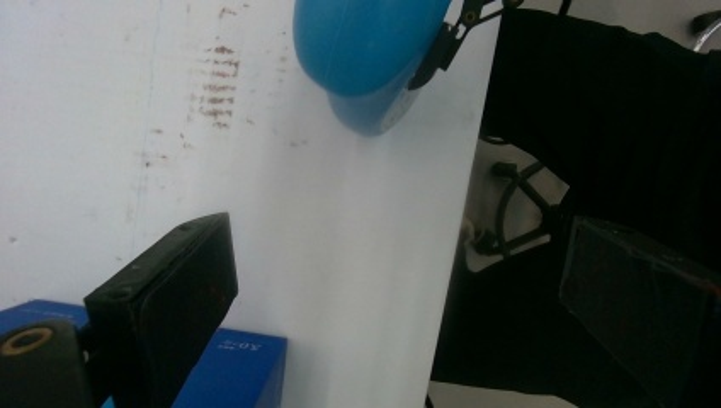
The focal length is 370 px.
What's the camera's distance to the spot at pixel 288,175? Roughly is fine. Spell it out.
thirty-four centimetres
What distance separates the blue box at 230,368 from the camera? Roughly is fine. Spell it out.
twenty-eight centimetres
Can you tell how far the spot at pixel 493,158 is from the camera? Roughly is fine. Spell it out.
one hundred seventeen centimetres
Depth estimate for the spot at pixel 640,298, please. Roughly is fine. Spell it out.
seven centimetres
